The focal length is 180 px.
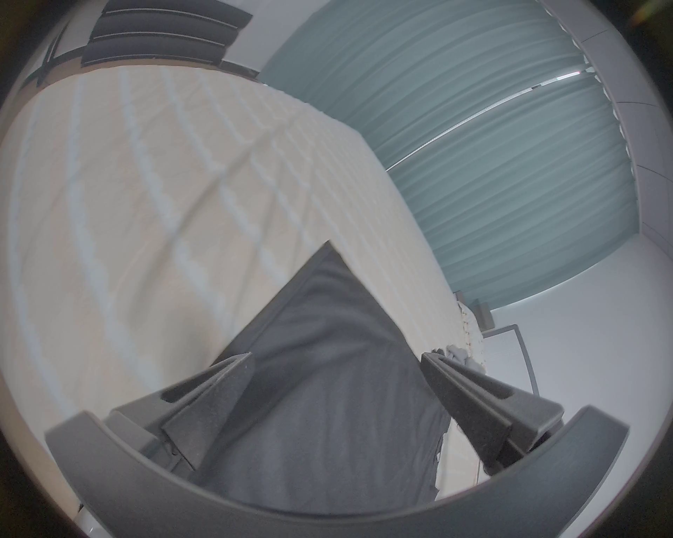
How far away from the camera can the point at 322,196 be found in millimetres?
332

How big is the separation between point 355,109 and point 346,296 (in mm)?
1597

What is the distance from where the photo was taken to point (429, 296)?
2.157 feet

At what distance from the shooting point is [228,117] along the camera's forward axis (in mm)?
215

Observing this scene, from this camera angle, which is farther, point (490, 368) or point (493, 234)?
point (493, 234)

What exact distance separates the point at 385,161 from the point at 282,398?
1565mm

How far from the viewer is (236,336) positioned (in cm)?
14.0

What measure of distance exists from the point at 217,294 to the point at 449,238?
1.666 metres

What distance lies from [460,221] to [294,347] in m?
1.598

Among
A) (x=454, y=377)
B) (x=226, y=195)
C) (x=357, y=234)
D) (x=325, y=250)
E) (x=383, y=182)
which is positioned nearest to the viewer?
(x=454, y=377)

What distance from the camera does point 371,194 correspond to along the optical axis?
0.581 m

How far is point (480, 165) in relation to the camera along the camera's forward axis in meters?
1.008

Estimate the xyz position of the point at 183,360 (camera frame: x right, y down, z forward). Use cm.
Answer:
(-11.2, 6.8, 10.1)

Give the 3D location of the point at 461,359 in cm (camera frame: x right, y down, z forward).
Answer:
(48.6, 34.6, 56.6)

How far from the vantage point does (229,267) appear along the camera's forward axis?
157 mm

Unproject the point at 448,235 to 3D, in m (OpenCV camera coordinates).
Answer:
(0.959, -0.287, 1.370)

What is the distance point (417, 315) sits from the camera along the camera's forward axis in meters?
0.478

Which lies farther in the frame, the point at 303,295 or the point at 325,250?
the point at 325,250

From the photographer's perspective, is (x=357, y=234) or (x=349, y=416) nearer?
(x=349, y=416)

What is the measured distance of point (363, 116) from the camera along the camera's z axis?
1164 mm

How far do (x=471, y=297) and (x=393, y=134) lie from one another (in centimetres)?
167.4

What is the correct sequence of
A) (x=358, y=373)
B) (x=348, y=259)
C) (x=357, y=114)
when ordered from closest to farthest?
(x=358, y=373)
(x=348, y=259)
(x=357, y=114)

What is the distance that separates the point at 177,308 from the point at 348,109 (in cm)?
171.1
